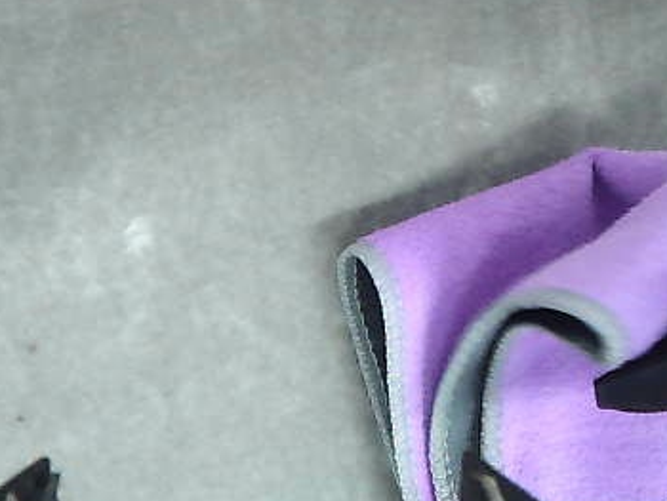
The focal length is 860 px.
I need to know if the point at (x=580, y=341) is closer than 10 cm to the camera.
nope
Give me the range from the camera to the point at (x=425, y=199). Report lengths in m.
Estimated at 0.292 m.
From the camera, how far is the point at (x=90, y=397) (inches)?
Looks like 9.7 in.
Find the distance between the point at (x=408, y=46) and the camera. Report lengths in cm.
Somewhere near 28.9 cm.
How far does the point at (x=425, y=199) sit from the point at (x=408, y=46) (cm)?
About 5.0 cm apart.
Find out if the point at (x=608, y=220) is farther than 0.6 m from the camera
nope
